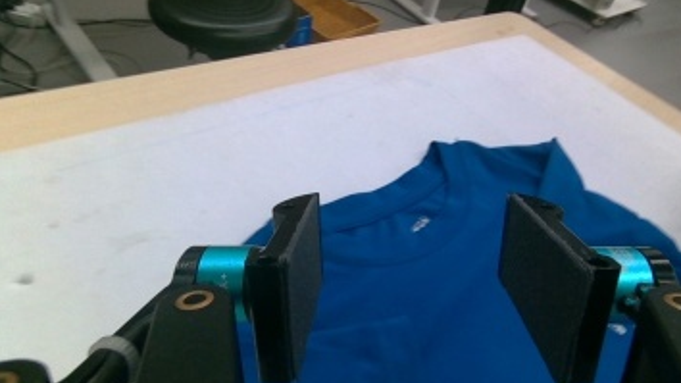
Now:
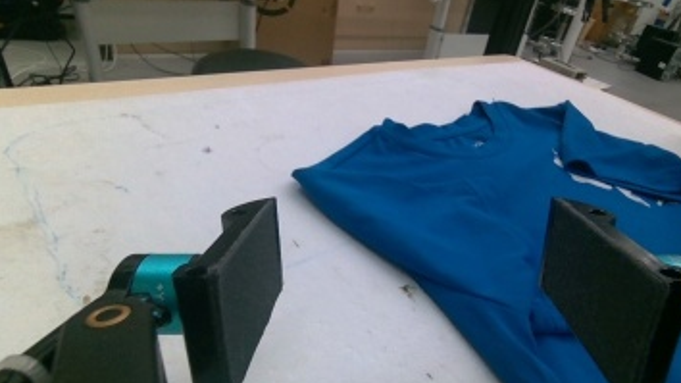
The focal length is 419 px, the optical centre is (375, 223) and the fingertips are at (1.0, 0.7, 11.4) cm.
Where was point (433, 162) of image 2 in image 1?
[348, 277]
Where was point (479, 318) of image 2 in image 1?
out of view
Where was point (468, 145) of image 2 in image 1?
[405, 229]
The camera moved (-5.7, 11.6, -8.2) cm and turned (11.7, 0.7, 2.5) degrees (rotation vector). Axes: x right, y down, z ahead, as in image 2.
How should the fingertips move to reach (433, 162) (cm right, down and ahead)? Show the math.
Match in image 1: (348, 277)
Lens distortion: small
With the camera's turn undone = (348, 277) rotated by (-11.7, -0.7, -2.5) degrees = (346, 369)
Disparity in y = 369 - 162 = 207 px
Pixels from centre = 369 - 223 = 146 px
Depth = (focal length · move down - pixels from centre · move ahead) / disparity = (419 · 11.6 - 146 · (-8.2)) / 207 = (4860.4 - (-1197.2)) / 207 = 6057.6 / 207 = 29.3 cm
Right of the camera = (x - centre x) · depth / focal length = (433 - 375) · 29.3 / 419 = 4.1 cm
Down from the camera = (y - centre y) · depth / focal length = (162 - 223) · 29.3 / 419 = -4.3 cm
From the fingertips = (right, down, depth) - fingertips = (4.1, -4.3, 29.3) - (1.0, 0.7, 11.4) = (3.1, -5.0, 17.9) cm
Would the fingertips close on that exact spot? no
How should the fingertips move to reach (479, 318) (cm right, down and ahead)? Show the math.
Match in image 1: out of view, so can't triangulate
Depth by eye ≈ 17.5 cm
Right of the camera = (x - centre x) · depth / focal length = (479 - 375) · 17.5 / 419 = 4.3 cm
Down from the camera = (y - centre y) · depth / focal length = (318 - 223) · 17.5 / 419 = 4.0 cm
From the fingertips = (right, down, depth) - fingertips = (4.3, 4.0, 17.5) - (1.0, 0.7, 11.4) = (3.3, 3.3, 6.1) cm
Would the fingertips close on that exact spot? no
